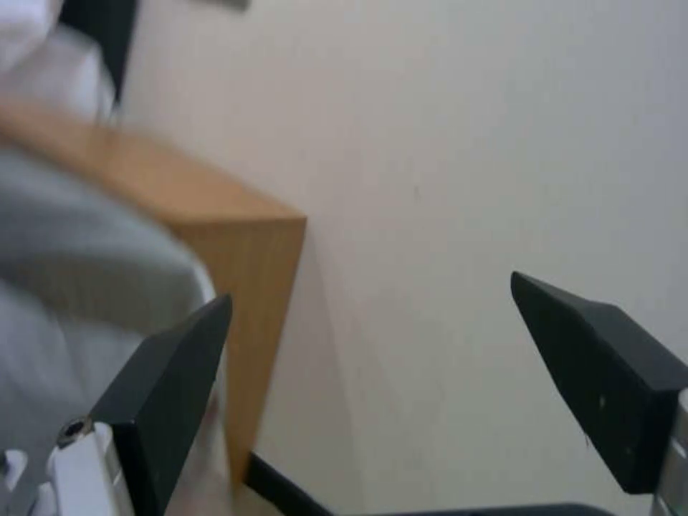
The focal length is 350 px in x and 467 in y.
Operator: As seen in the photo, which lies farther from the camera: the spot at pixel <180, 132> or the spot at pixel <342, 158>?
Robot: the spot at pixel <180, 132>
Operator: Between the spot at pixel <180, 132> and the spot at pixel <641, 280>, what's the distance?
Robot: ~837 mm
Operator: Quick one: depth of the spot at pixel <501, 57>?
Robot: ~542 mm
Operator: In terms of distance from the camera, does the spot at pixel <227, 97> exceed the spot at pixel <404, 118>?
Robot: yes
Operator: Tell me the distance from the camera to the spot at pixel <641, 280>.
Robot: ~505 mm
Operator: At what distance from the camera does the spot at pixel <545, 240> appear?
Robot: ~540 mm
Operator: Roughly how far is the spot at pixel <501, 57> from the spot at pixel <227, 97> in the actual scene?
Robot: ~500 mm
